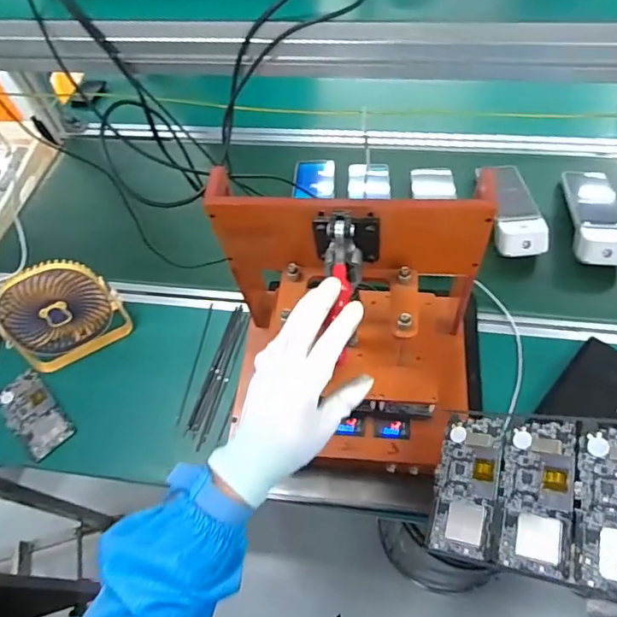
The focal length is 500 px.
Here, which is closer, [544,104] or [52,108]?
[52,108]

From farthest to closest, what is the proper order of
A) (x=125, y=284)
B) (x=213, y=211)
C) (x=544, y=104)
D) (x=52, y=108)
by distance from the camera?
1. (x=544, y=104)
2. (x=52, y=108)
3. (x=125, y=284)
4. (x=213, y=211)

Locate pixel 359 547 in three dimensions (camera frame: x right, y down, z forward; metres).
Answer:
(0.137, 0.639, 1.340)

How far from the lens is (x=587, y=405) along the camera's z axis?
69.4 cm

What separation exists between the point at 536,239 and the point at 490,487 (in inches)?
18.61

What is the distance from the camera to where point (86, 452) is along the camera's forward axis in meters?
0.765

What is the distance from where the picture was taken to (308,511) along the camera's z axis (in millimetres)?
1362

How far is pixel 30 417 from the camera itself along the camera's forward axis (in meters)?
0.799

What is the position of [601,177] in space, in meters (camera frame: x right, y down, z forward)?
(0.580, -0.260, 0.952)

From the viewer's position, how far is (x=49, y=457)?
2.499ft

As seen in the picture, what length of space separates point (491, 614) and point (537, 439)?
92.7 centimetres

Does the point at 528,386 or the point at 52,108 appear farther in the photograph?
the point at 52,108

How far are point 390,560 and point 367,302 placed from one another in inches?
36.82

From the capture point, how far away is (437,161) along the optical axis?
3.330 ft

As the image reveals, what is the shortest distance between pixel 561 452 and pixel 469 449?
0.324ft

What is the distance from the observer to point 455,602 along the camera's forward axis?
4.128 feet

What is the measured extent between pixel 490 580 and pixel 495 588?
1.8 cm

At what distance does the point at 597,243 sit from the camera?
814 millimetres

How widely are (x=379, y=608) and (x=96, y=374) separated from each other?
99.3 cm

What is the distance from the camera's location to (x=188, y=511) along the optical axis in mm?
400

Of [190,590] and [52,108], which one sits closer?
[190,590]

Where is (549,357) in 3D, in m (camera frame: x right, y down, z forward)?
(0.372, 0.076, 0.754)

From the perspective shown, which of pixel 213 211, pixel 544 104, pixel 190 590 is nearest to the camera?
pixel 190 590
